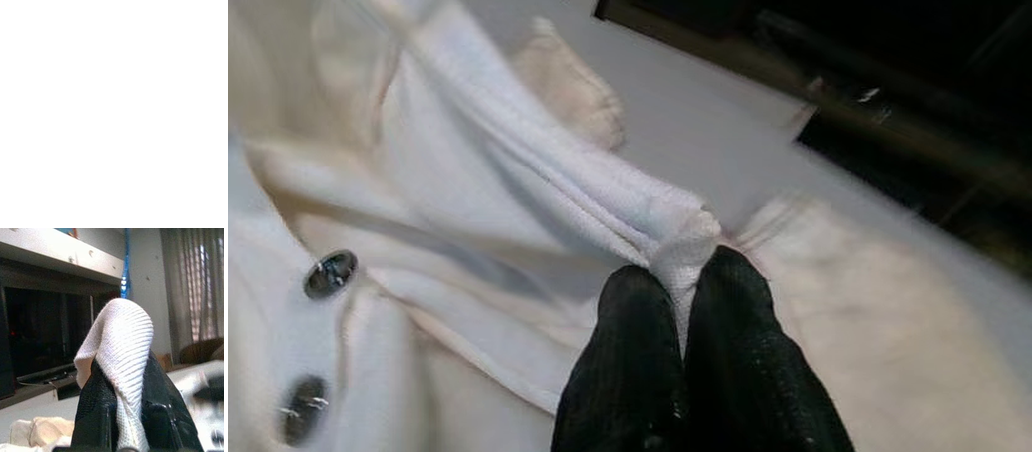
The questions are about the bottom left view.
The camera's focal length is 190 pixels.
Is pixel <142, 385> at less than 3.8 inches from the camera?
yep

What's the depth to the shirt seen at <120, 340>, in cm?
Roughly 6.5 centimetres from the viewpoint.

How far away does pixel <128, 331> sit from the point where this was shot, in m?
Somewhere near 0.067 metres.

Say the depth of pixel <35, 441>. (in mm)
It's about 357 millimetres away.

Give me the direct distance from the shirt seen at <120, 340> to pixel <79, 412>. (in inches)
It comes to 1.1 inches.

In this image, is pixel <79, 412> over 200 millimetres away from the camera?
nope

